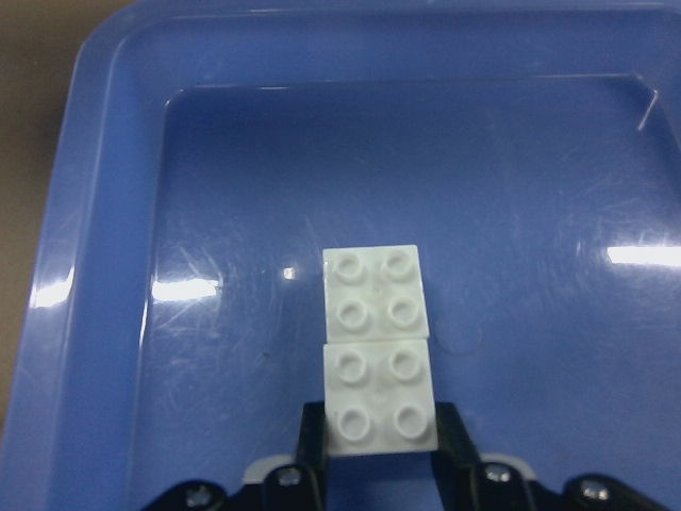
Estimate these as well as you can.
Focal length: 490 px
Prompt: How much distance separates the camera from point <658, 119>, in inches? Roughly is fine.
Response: 8 inches

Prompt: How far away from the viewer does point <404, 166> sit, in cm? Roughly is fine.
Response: 20 centimeters

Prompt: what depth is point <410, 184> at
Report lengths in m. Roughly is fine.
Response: 0.20 meters

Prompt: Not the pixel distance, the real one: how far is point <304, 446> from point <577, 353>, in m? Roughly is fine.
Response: 0.10 meters

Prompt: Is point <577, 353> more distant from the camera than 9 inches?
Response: no

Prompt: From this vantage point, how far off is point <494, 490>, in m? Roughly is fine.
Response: 0.11 meters

